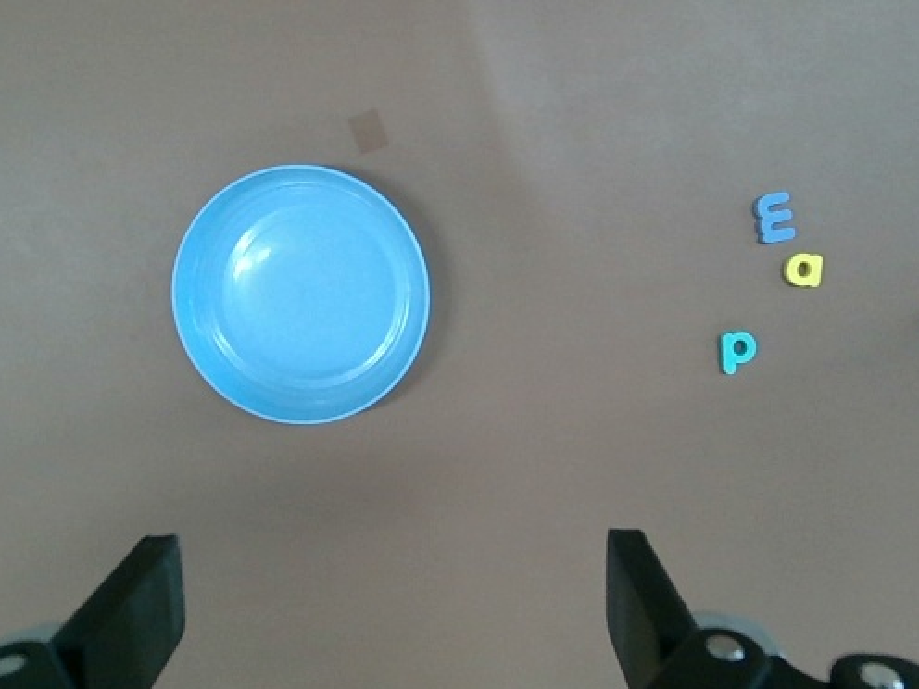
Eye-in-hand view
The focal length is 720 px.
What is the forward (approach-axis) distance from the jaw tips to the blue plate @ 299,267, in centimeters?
40.2 centimeters.
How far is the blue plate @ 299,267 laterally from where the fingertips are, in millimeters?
Left by 103 millimeters.
